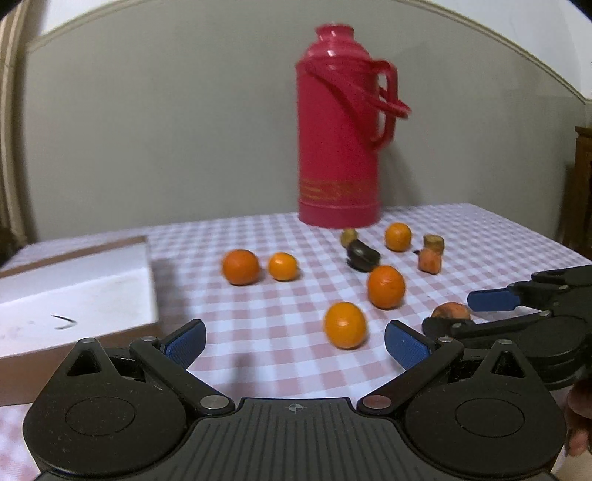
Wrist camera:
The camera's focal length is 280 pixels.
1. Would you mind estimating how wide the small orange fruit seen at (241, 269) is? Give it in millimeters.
About 40 mm.
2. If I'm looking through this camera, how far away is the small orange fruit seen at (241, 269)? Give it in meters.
Its depth is about 0.281 m.
